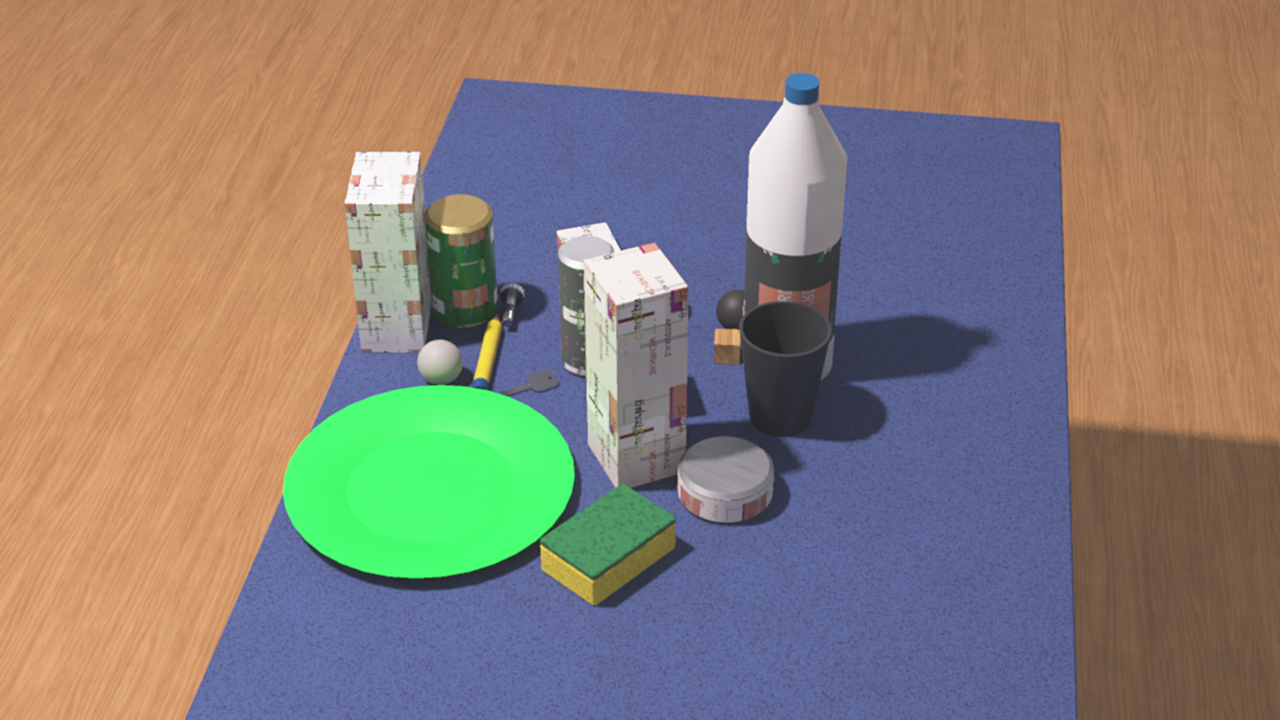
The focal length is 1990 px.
Tell me how far into the scene the box near x=389, y=251 sits, measured from the camera. (Unit: cm) 188 cm
what depth is the key near x=535, y=383 at
(Unit: cm) 191 cm
Is the ball near x=439, y=362 less than 80 cm from the camera? Answer yes or no. No
I'm wondering how far the marker near x=487, y=354 is from the ball near x=439, y=362. (Unit: cm) 6 cm
If you stretched a string from the key near x=535, y=383 straight to the box near x=389, y=251, how long would it be (cm)? 19 cm
Which is further off, the spot at pixel x=1084, y=473 or the marker near x=487, y=354? The spot at pixel x=1084, y=473
In this picture, how far from the camera is the spot at pixel x=339, y=266 (cm)? 319 cm
What is the depth separation between the spot at pixel x=753, y=316 and the spot at pixel x=138, y=249, the farther of the two (cm)? 139 cm
